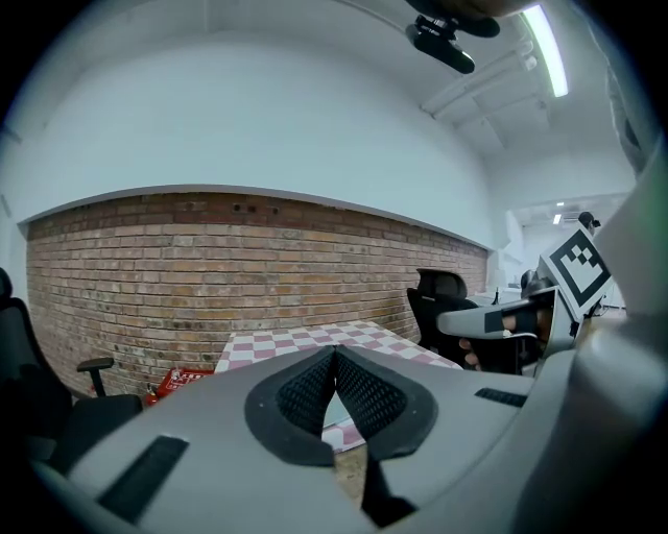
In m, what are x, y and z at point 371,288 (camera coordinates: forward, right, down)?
(0.999, 0.243, 0.136)

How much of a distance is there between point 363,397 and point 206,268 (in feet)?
2.746

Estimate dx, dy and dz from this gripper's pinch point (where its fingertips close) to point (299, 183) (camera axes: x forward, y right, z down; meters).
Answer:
(0.558, -0.166, -0.444)

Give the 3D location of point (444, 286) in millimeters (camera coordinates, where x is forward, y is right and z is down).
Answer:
(761, 608, 104)

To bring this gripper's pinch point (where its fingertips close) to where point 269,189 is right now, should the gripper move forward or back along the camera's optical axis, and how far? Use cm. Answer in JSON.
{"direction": "forward", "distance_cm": 51.1}

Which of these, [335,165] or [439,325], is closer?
[439,325]

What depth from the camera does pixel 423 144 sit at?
106.4 centimetres

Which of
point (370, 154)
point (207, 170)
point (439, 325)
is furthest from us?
point (370, 154)

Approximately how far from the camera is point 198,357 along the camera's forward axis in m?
0.596

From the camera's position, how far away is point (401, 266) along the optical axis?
110.7cm

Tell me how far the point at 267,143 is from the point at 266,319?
2.837 ft

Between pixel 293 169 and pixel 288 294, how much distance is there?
24.26 inches

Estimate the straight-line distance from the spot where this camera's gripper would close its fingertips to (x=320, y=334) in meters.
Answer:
0.708

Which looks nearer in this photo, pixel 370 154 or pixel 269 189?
pixel 269 189

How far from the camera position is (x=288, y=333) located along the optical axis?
744 mm

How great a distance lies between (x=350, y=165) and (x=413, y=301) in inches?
36.64

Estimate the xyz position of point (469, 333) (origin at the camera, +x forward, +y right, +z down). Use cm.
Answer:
(12.3, 13.6, 6.6)

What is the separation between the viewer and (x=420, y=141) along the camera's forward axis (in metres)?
1.049

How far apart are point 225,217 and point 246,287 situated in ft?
1.175

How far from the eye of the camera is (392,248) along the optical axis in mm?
1073

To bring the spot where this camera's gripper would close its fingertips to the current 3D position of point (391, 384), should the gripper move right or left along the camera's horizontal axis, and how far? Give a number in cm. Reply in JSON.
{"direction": "right", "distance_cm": 1.8}

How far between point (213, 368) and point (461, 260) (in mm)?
2409

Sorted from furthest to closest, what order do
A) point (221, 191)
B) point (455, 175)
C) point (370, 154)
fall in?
point (455, 175) → point (370, 154) → point (221, 191)

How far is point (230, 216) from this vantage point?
67.0cm

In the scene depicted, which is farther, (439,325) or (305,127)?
(305,127)

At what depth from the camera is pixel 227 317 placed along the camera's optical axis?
2.192ft

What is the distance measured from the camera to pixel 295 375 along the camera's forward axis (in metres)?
0.067
